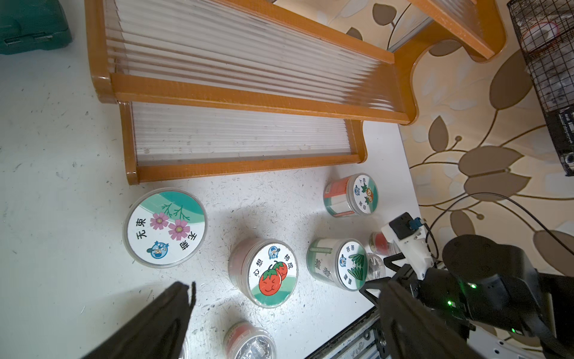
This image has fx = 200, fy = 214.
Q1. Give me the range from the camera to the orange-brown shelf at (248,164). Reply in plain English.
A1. About 360 millimeters from the camera.

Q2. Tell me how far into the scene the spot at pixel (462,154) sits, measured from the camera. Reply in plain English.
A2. The camera is 627 millimeters from the spot at pixel (462,154).

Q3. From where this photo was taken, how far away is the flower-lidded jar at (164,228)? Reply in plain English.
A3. Roughly 222 millimeters.

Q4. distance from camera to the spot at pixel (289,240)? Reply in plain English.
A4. I'd say 396 millimeters.

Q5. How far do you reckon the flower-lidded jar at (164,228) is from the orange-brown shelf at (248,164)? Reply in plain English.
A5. I'd say 171 millimeters.

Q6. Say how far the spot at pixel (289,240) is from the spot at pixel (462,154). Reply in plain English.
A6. The distance is about 621 millimeters.

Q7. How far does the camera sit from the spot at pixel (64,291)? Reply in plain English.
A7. Maybe 233 millimeters.

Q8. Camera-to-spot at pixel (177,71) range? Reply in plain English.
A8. 192 millimeters from the camera.

